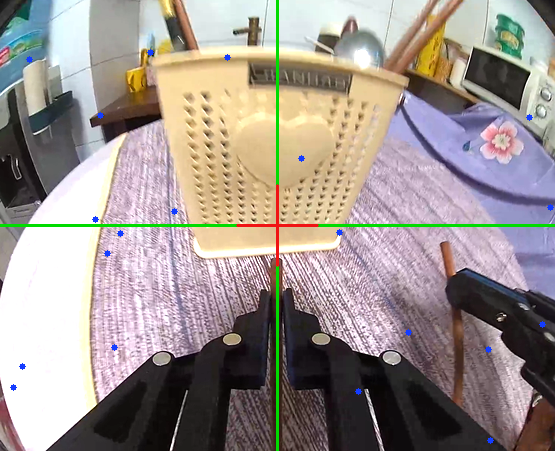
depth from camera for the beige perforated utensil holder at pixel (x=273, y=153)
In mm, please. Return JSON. {"estimate_mm": 126}
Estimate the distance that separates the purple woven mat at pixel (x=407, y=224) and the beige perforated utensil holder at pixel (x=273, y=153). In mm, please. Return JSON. {"estimate_mm": 200}
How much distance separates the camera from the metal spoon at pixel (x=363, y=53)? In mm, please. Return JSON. {"estimate_mm": 114}
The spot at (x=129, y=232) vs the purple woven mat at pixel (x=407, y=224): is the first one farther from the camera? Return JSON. {"estimate": false}
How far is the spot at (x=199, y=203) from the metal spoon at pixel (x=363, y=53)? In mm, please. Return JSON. {"estimate_mm": 154}
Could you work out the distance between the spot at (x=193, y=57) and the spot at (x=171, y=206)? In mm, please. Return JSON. {"estimate_mm": 176}
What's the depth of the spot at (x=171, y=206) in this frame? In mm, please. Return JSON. {"estimate_mm": 227}
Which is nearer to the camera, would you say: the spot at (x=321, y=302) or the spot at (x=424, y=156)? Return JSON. {"estimate": "spot at (x=321, y=302)"}
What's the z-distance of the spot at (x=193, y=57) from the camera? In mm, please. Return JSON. {"estimate_mm": 78}
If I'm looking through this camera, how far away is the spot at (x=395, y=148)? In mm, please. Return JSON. {"estimate_mm": 405}
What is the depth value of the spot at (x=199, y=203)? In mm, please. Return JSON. {"estimate_mm": 148}
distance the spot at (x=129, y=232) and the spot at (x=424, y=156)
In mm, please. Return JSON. {"estimate_mm": 538}
